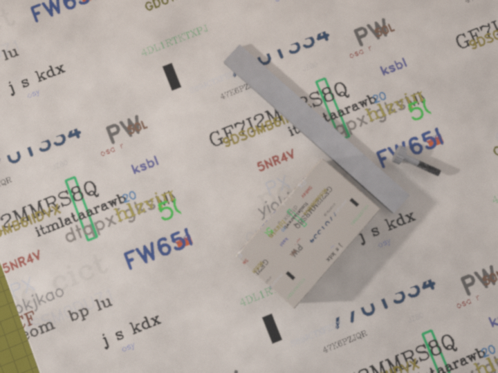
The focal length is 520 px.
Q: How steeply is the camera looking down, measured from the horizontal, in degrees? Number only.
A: 85
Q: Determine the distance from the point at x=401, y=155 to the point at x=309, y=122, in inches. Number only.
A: 3
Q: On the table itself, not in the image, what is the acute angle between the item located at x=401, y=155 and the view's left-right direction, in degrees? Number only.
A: 25
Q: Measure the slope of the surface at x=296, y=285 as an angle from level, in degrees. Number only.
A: 0
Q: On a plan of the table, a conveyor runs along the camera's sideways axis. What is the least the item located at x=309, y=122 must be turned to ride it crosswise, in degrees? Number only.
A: 48
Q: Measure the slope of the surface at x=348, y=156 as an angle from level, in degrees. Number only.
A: 0
